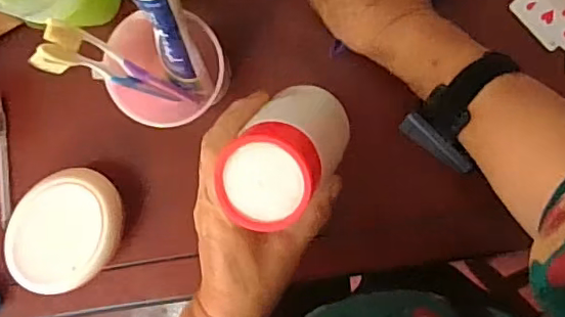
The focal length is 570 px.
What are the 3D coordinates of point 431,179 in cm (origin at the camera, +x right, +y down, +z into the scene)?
(14.5, 2.0, 55.8)

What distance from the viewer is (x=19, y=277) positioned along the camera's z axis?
1.796 ft

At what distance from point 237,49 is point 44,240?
26.1 centimetres

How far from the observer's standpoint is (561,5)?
515 mm

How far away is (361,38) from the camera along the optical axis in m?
0.46

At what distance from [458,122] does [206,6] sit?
0.27 meters

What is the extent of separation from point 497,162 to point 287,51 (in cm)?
25.7

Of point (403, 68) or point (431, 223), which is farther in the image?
point (431, 223)

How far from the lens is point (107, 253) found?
0.54 meters

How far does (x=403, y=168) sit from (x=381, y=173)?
0.077 feet

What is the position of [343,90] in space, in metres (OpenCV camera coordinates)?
(0.061, -0.068, 0.575)

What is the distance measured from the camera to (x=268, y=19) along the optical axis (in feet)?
1.87

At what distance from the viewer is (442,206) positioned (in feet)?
1.82

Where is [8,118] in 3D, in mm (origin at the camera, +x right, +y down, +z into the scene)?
(-278, -41, 581)

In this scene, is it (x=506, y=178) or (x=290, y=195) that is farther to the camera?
(x=506, y=178)

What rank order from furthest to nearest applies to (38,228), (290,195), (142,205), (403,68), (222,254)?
(142,205), (38,228), (403,68), (222,254), (290,195)

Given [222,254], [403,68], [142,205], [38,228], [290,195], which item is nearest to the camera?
[290,195]

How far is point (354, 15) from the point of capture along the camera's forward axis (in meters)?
0.46

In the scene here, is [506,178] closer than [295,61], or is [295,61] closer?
[506,178]

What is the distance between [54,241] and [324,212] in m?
0.29

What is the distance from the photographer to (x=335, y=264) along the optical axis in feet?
1.97

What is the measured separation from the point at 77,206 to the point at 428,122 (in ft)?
1.06

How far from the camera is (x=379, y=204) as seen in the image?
58.4 centimetres
